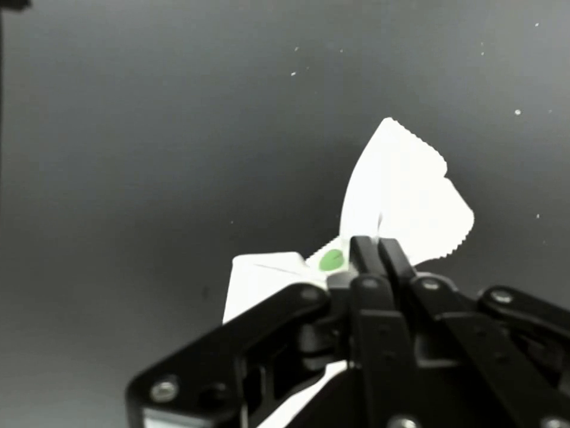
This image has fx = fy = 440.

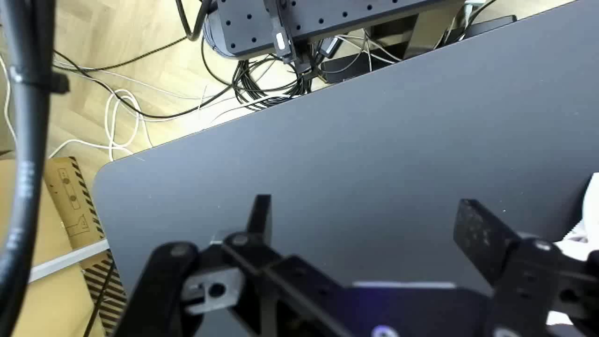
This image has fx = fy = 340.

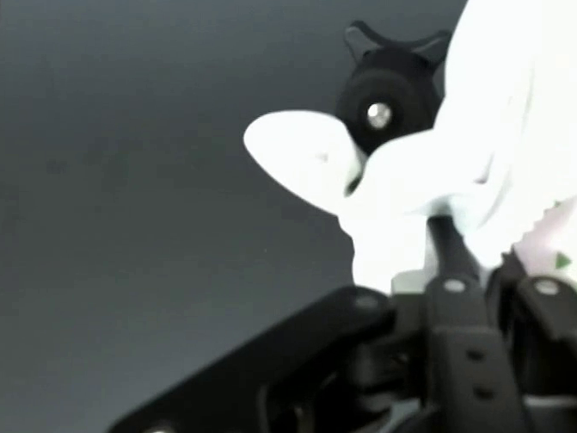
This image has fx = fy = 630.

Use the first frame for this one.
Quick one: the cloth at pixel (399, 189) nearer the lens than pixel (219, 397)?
No

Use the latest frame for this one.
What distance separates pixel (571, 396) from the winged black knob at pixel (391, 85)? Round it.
That's roughly 0.09 m.

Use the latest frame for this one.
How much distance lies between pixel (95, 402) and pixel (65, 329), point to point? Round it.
Close to 0.08 m.

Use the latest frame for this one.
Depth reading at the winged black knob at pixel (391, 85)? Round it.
I'd say 0.16 m.

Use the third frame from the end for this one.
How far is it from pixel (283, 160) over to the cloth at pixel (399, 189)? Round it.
Best guess: 0.09 m.

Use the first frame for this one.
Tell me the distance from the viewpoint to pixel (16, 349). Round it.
The camera is 0.34 m from pixel (16, 349).

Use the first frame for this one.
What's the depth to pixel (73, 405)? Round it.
0.34 m from the camera.

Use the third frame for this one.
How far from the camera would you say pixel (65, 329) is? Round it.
Depth: 0.58 m.

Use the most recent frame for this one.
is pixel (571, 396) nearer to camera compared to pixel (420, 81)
Yes

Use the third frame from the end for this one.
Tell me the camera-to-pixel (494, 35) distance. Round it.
Depth: 0.22 m.

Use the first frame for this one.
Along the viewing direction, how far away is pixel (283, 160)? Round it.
0.26 m from the camera.

